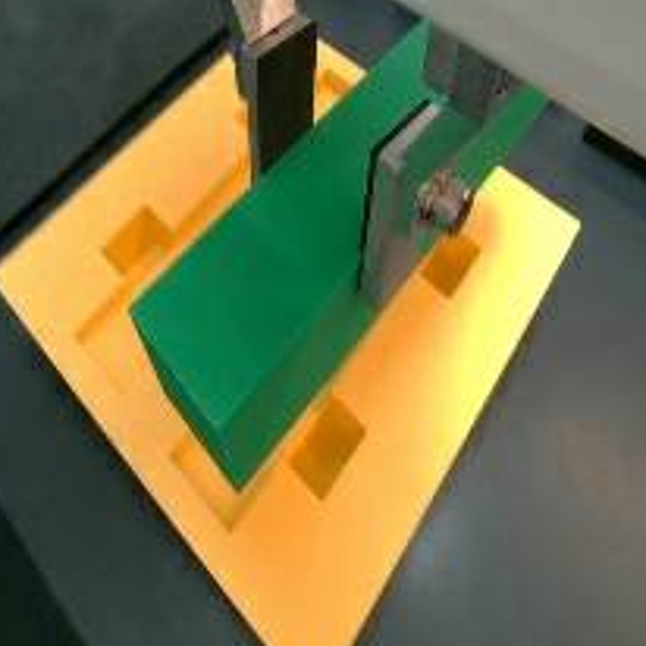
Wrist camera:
Between the surface at <459, 293> and the surface at <221, 17>, the more distant from the lens is the surface at <221, 17>.
In camera coordinates, the surface at <105, 214> has a depth of 271 millimeters.
The surface at <597, 478> has a depth from the camera of 275 millimeters.
Comparing how far the surface at <280, 644> and the surface at <64, 434> are from the camera, the nearer is the surface at <280, 644>.
Along the camera's viewing axis, the surface at <497, 227> is 274 millimeters out.
